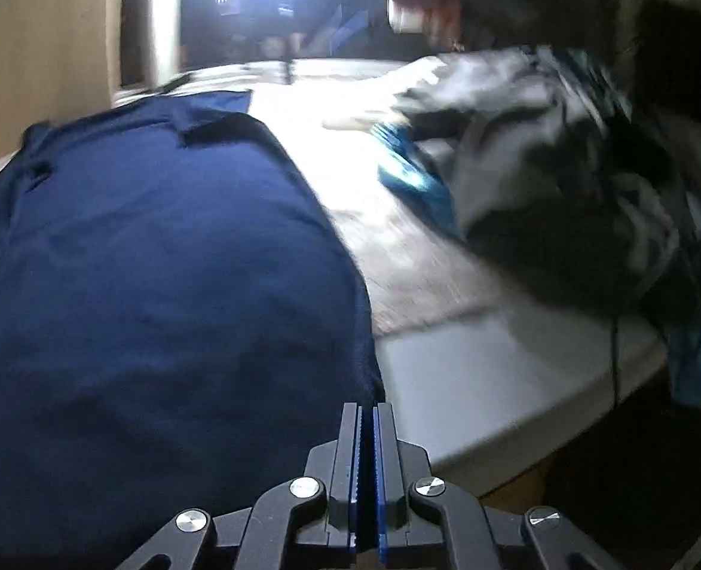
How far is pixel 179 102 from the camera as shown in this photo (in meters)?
0.462

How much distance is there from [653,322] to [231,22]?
2.928 ft

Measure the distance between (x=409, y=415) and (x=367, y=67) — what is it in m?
0.831

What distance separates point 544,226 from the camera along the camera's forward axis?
0.778ft

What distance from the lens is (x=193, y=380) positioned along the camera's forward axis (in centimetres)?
15.4

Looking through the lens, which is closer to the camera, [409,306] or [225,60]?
[409,306]

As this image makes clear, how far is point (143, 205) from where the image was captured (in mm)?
256

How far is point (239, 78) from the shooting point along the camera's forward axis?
0.646 m

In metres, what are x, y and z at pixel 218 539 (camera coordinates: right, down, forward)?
(-0.030, 0.054, 0.062)

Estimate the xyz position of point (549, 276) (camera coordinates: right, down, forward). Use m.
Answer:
(0.162, -0.010, 0.272)

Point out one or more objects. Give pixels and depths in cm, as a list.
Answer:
- navy garment (134, 283): 19.5 cm

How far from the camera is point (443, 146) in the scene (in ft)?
0.919

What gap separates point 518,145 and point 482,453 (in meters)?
0.196

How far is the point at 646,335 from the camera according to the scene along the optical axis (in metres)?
0.247

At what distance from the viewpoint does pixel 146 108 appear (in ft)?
1.491

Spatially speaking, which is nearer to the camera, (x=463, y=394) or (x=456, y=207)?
(x=463, y=394)

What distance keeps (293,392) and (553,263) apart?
0.714ft

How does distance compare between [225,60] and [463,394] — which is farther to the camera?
[225,60]
